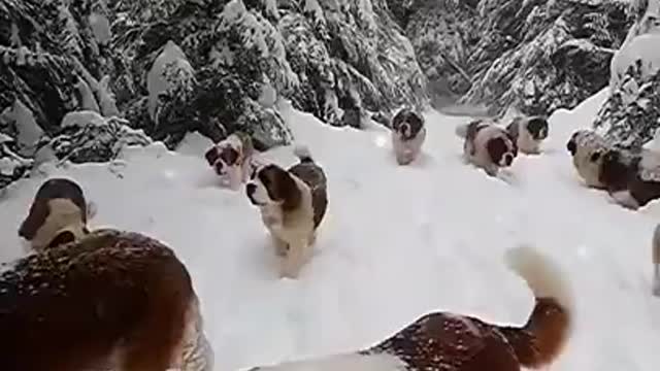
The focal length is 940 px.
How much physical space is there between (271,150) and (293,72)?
792 millimetres

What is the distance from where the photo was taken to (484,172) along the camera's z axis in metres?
3.81

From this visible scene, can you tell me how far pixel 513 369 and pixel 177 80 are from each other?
275 centimetres

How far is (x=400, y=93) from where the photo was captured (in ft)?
18.8

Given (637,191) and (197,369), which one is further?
(637,191)

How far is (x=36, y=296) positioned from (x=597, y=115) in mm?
3598

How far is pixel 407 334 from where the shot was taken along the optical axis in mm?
1369

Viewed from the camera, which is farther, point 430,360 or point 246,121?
point 246,121

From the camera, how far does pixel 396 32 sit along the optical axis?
6.24 metres

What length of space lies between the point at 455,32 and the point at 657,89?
4297 mm

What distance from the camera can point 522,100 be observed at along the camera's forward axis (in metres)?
6.95

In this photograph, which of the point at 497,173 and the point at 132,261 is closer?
the point at 132,261

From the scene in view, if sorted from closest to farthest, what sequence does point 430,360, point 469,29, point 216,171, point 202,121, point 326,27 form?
point 430,360
point 216,171
point 202,121
point 326,27
point 469,29

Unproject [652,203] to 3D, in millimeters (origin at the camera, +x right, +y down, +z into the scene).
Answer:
(1119, 63, 3260)

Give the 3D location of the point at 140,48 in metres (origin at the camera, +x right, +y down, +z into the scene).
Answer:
(-0.81, -0.59, 4.03)

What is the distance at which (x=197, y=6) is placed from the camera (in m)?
4.00

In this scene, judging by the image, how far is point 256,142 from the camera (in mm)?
3838

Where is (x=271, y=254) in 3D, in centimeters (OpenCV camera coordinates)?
(-16, 18, 250)

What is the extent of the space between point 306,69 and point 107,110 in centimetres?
130

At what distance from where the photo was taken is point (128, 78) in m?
4.02

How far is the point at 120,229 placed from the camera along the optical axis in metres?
2.30

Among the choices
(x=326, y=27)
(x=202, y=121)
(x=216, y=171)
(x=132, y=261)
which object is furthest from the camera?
(x=326, y=27)

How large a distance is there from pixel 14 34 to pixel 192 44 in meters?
0.94
